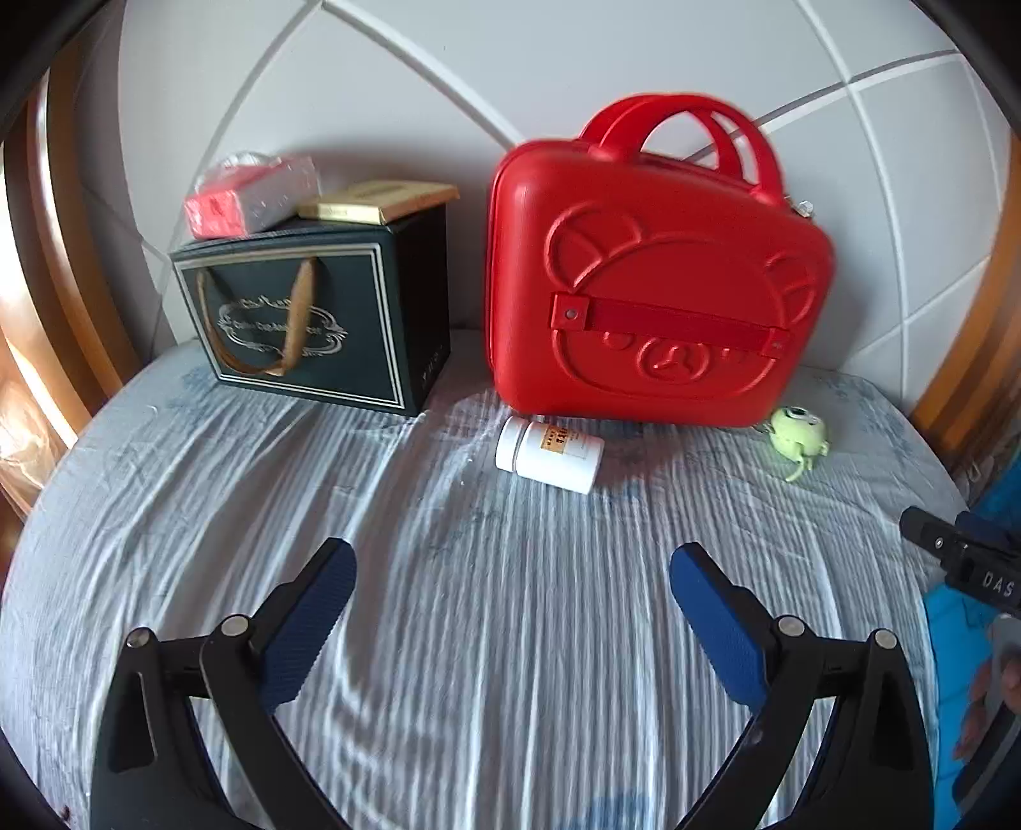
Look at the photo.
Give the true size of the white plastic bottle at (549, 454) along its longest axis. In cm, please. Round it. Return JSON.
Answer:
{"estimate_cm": 8}
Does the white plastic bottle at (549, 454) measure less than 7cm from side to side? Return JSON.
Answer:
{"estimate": true}
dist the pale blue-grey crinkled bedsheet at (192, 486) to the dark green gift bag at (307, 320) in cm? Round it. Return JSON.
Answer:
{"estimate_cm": 20}
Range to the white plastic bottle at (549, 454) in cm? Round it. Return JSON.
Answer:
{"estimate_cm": 29}
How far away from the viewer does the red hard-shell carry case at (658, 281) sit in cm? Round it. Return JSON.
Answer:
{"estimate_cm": 25}
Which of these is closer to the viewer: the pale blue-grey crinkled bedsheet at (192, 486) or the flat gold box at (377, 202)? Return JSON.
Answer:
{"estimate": "flat gold box"}
